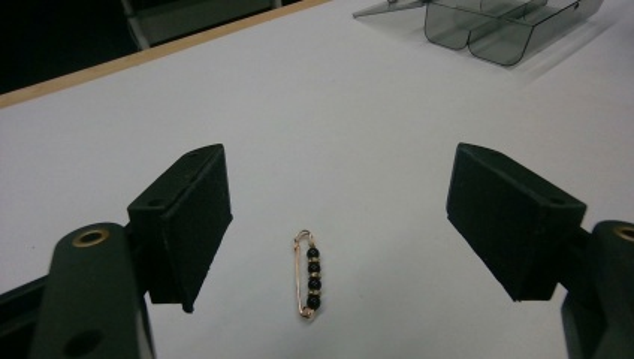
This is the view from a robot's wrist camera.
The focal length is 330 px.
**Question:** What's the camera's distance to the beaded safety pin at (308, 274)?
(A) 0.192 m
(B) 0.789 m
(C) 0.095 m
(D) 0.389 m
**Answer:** A

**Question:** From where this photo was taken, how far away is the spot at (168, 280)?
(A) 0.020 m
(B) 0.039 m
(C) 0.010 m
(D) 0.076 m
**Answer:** D

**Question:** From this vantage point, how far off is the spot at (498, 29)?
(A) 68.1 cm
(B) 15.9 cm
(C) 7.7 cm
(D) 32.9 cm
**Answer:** D

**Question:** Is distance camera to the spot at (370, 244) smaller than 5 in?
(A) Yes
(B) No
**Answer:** B

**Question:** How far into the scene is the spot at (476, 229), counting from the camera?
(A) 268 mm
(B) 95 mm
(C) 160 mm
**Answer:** B

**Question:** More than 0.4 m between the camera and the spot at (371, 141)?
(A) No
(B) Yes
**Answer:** A

